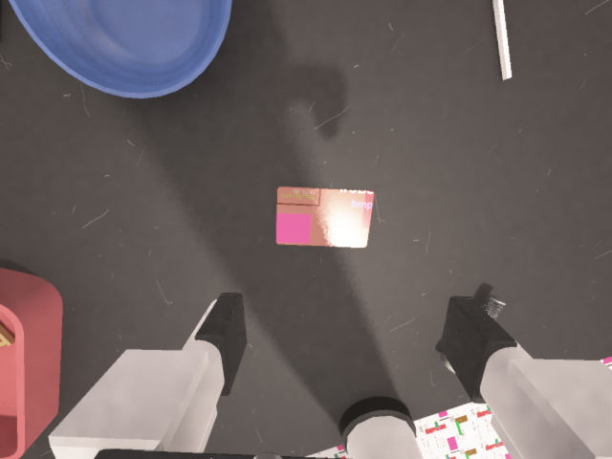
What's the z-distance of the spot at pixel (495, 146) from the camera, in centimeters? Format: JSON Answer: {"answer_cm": 23}
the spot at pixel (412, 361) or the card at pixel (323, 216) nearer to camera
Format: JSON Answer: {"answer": "card at pixel (323, 216)"}
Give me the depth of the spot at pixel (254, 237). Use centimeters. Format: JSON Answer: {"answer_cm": 25}
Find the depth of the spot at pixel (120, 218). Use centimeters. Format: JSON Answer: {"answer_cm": 23}
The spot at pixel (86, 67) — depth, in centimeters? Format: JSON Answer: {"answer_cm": 18}
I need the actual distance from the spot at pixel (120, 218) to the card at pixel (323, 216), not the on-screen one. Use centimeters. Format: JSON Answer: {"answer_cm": 18}
